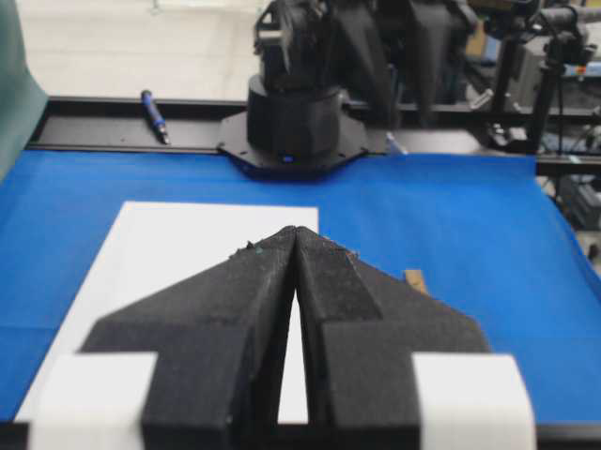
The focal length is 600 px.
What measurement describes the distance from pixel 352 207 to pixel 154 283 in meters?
0.560

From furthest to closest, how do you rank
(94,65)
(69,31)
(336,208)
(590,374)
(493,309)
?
(69,31) > (94,65) > (336,208) > (493,309) > (590,374)

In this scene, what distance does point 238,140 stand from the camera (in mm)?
801

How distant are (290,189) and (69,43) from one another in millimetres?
2913

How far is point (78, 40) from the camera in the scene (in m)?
3.258

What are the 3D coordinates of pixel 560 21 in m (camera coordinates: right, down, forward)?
(0.331, -0.247, 0.728)

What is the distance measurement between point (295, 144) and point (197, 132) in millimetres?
184

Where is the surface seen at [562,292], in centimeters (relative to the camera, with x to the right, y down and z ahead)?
(4.9, 1.3, 10.7)

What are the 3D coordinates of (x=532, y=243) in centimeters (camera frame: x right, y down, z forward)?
(26.2, 2.3, 64.3)

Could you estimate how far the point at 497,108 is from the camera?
0.932 meters

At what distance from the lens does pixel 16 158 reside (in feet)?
2.539

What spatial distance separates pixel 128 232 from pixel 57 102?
396 millimetres

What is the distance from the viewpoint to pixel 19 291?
0.355 feet

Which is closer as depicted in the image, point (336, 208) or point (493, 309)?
point (493, 309)

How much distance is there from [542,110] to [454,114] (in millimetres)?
132

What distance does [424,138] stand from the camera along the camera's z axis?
87.1 cm

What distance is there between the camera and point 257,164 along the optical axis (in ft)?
2.447

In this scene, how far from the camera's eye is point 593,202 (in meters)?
1.626

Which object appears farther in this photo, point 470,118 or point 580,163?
point 470,118

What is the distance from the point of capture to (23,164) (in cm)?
76.8

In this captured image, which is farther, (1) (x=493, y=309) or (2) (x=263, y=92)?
(2) (x=263, y=92)

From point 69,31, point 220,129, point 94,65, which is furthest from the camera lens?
point 69,31

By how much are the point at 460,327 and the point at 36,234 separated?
0.634 meters
